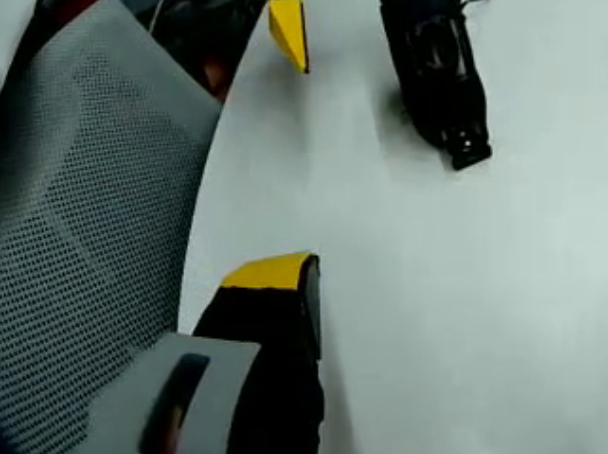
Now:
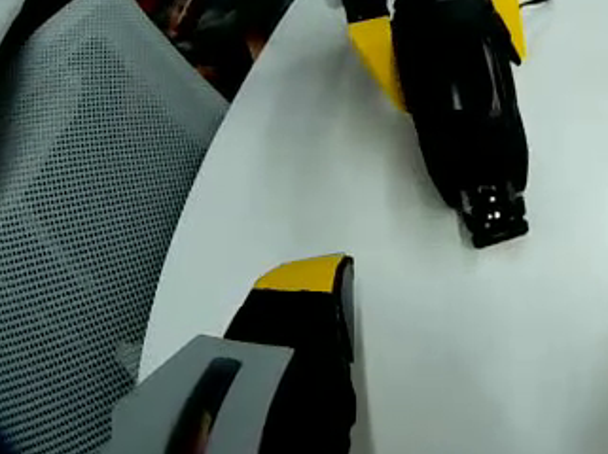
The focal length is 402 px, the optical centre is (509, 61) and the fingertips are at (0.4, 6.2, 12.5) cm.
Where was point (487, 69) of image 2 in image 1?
[452, 41]
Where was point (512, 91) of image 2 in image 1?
[471, 58]
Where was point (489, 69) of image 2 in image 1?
[454, 41]
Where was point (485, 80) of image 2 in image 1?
[454, 46]
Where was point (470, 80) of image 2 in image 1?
[445, 43]
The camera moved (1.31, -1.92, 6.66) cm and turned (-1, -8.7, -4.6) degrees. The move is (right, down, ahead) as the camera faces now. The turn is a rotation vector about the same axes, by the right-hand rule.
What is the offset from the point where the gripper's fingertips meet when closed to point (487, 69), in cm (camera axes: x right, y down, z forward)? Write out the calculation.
In image 1: (452, 41)
Lens distortion: small
Without the rotation = (452, 41) rotated by (1, 8.7, 4.6) degrees = (515, 32)
Disparity in y = 32 - 69 = -37 px
Pixels from centre = 32 - 61 = -29 px
Depth = (focal length · move down - pixels from centre · move ahead) / disparity = (402 · (-1.92) - (-29) · 6.66) / (-37) = (-771.84 - (-193.14)) / (-37) = -578.7 / (-37) = 15.6 cm
Right of the camera = (x - centre x) · depth / focal length = (487 - 509) · 15.6 / 402 = -0.9 cm
Down from the camera = (y - centre y) · depth / focal length = (69 - 61) · 15.6 / 402 = 0.3 cm
Offset = (right, down, depth) - fingertips = (-0.9, 0.3, 15.6) - (0.4, 6.2, 12.5) = (-1.3, -5.9, 3.1) cm
If I closed now, would that point be between the fingertips? no
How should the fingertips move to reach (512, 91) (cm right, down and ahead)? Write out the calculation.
In image 1: (471, 58)
Lens distortion: small
Without the rotation = (471, 58) rotated by (1, 8.7, 4.6) degrees = (533, 50)
Disparity in y = 50 - 91 = -41 px
Pixels from centre = 50 - 61 = -11 px
Depth = (focal length · move down - pixels from centre · move ahead) / disparity = (402 · (-1.92) - (-11) · 6.66) / (-41) = (-771.84 - (-73.26)) / (-41) = -698.58 / (-41) = 17.0 cm
Right of the camera = (x - centre x) · depth / focal length = (512 - 509) · 17.0 / 402 = 0.1 cm
Down from the camera = (y - centre y) · depth / focal length = (91 - 61) · 17.0 / 402 = 1.3 cm
Offset = (right, down, depth) - fingertips = (0.1, 1.3, 17.0) - (0.4, 6.2, 12.5) = (-0.3, -4.9, 4.5) cm
If I closed now, would that point be between the fingertips? no
